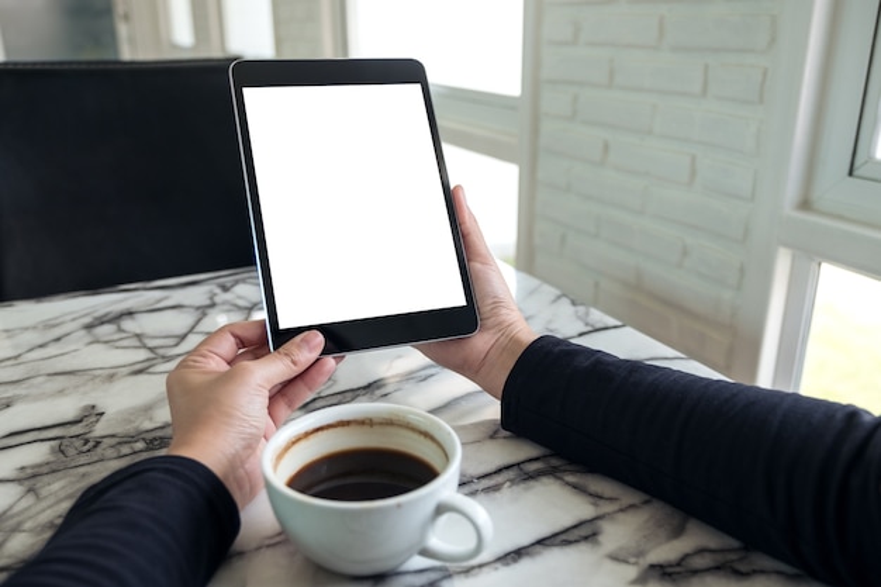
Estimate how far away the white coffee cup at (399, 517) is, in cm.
36.3
